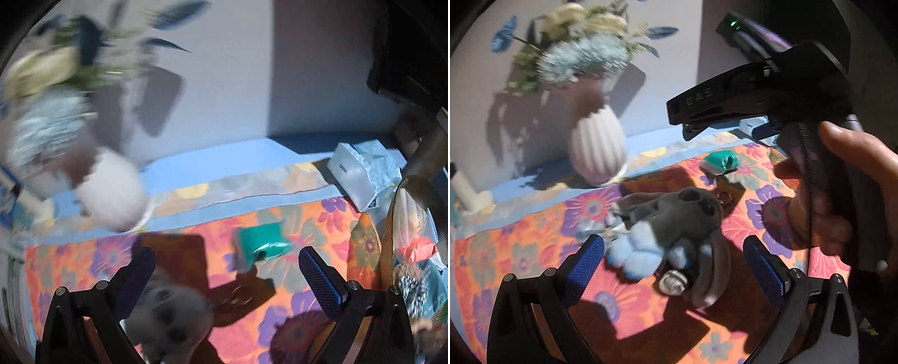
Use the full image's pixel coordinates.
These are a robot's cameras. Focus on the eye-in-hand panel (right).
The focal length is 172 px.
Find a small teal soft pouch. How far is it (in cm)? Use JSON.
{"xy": [720, 162], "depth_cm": 25.2}
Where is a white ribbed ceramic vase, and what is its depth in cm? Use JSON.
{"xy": [597, 145], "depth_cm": 20.5}
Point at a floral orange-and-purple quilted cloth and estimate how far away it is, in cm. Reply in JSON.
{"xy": [534, 252], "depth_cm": 16.6}
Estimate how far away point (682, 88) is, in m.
0.347
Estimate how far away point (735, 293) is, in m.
0.151
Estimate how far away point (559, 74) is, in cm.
11.8
